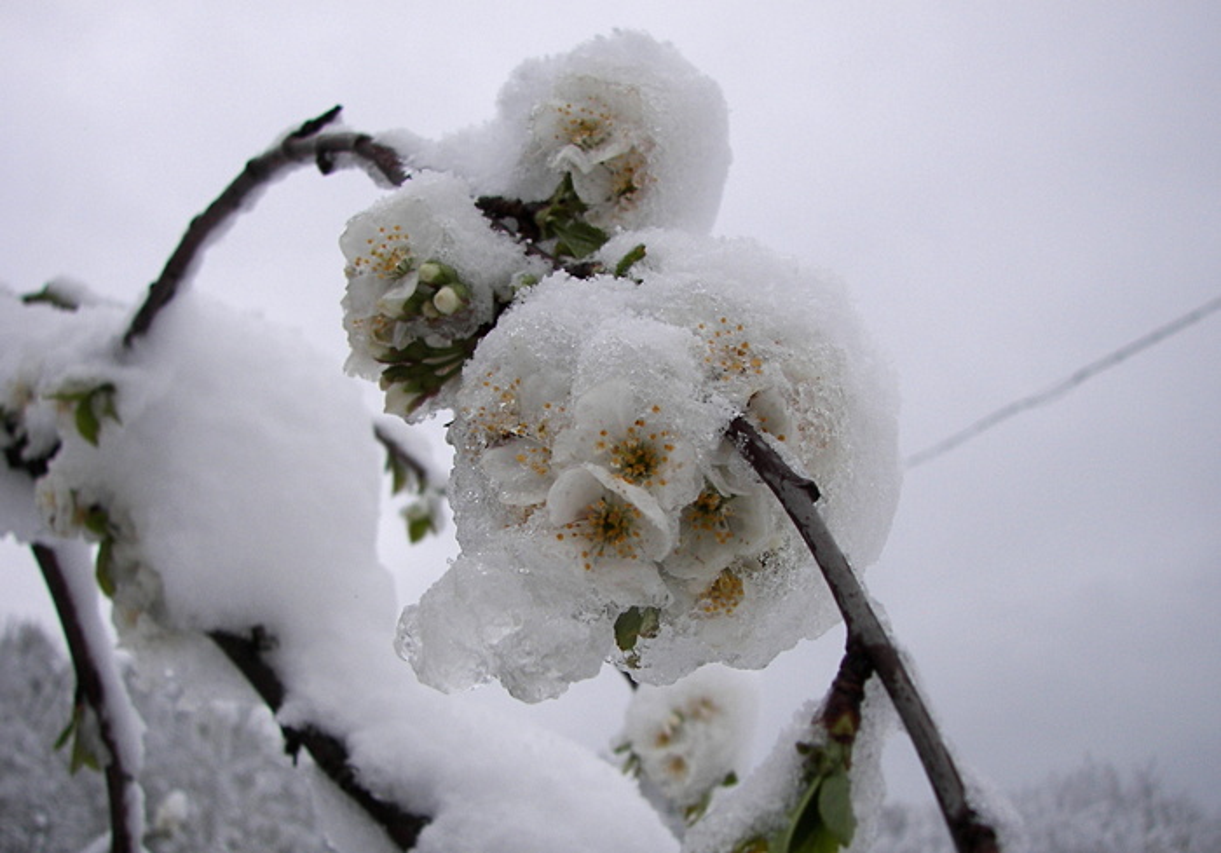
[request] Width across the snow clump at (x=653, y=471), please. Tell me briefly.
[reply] 10.5 centimeters wide.
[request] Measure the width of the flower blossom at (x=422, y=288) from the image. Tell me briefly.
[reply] Something like 3.6 centimeters.
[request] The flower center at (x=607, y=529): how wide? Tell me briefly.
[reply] Around 1.5 centimeters across.
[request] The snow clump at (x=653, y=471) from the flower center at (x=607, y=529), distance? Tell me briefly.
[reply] About 1.3 centimeters apart.
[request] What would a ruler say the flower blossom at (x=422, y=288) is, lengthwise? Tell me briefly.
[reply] Roughly 5.5 centimeters at its longest.
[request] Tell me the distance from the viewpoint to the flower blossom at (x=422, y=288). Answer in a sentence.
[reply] I'd estimate 22.6 centimeters.
